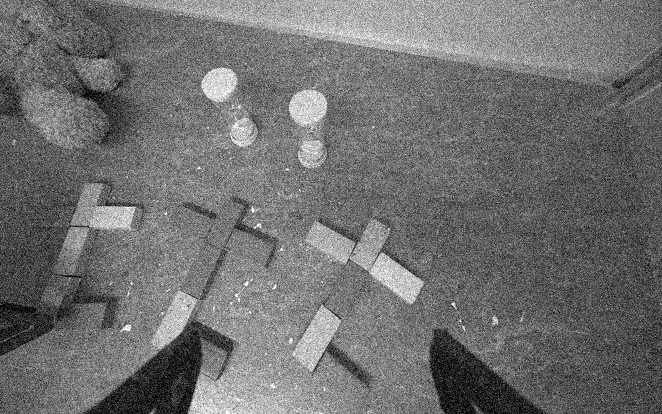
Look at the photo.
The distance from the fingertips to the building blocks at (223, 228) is 24.9 centimetres.
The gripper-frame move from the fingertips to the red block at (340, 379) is 2.2 centimetres right, 18.2 centimetres down and 8.6 centimetres forward.
